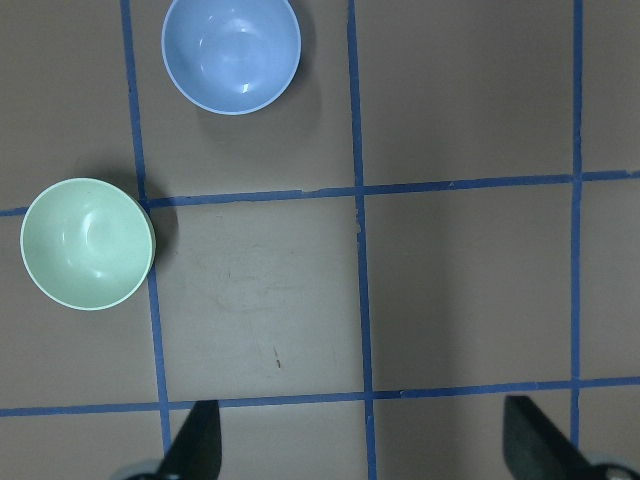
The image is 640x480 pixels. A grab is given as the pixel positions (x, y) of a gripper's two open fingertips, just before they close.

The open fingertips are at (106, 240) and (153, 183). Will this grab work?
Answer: Yes

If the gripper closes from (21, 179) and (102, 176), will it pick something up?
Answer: No

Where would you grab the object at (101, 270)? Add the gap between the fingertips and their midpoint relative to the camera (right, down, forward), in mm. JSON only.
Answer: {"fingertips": [[107, 237], [175, 236]], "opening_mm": 76, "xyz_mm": [-200, -6, 511]}

